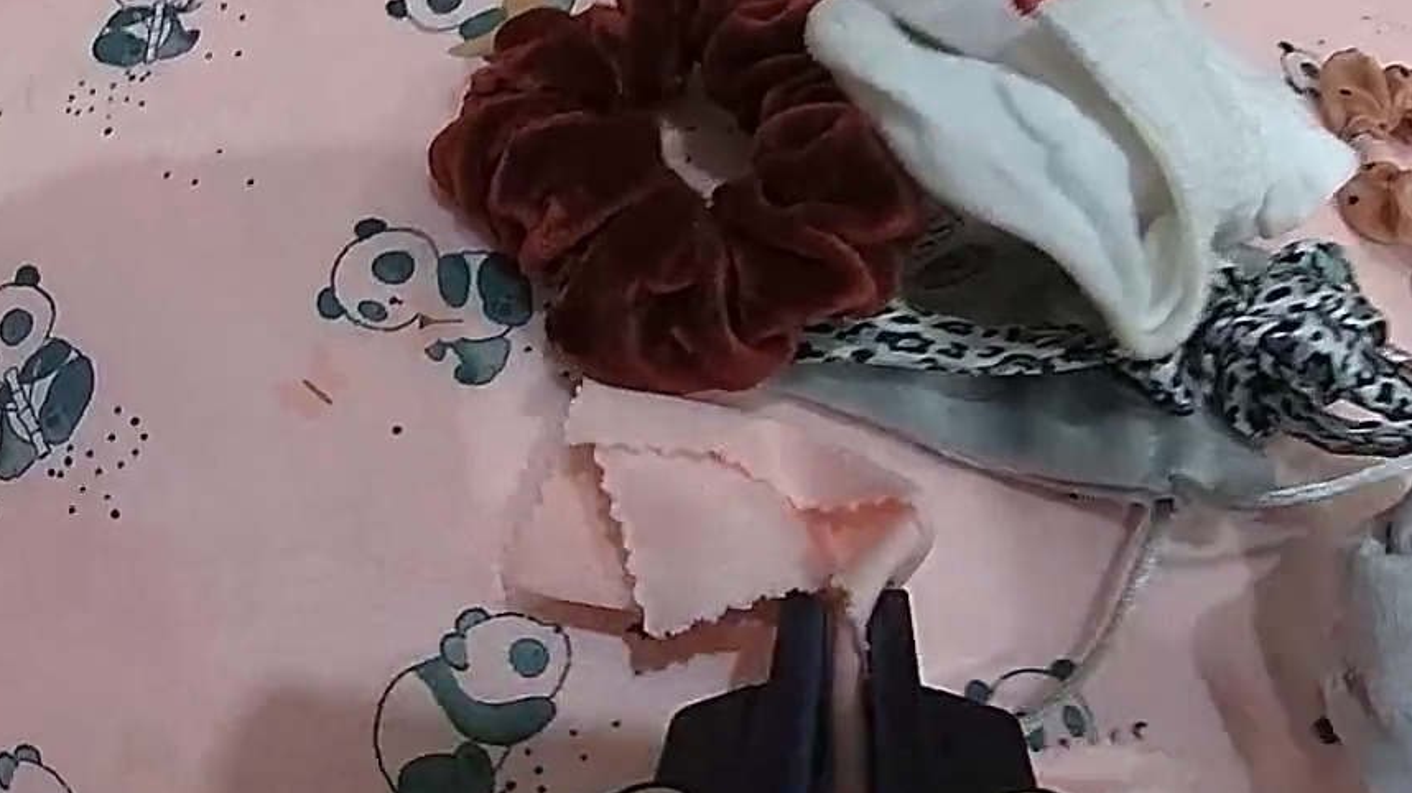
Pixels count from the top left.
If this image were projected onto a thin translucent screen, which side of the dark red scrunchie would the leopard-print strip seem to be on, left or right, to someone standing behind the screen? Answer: Left
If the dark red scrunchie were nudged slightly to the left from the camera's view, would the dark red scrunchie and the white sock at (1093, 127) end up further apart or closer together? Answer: Further apart
